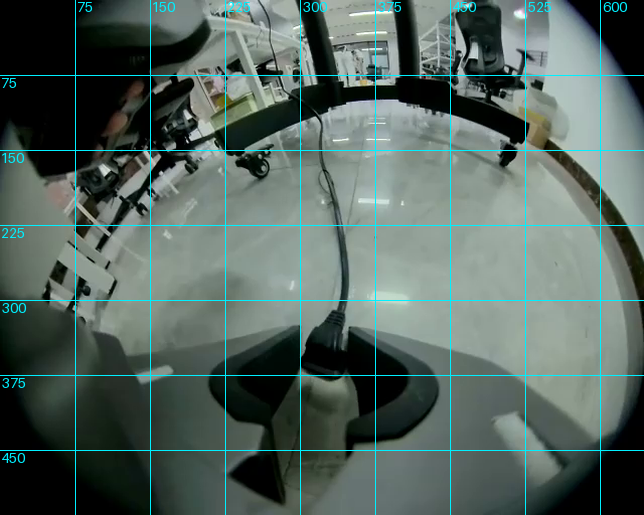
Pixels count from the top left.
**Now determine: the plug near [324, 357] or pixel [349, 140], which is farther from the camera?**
I'd go with pixel [349, 140].

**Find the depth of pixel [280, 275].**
About 0.135 metres.

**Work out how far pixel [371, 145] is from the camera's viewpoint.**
It's about 0.267 metres away.

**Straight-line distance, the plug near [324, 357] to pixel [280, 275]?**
About 0.078 metres, straight-line.

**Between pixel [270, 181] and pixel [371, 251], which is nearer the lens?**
Pixel [371, 251], I think.

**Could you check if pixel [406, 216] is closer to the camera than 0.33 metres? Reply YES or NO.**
YES

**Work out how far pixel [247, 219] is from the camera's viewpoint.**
Close to 0.194 metres.

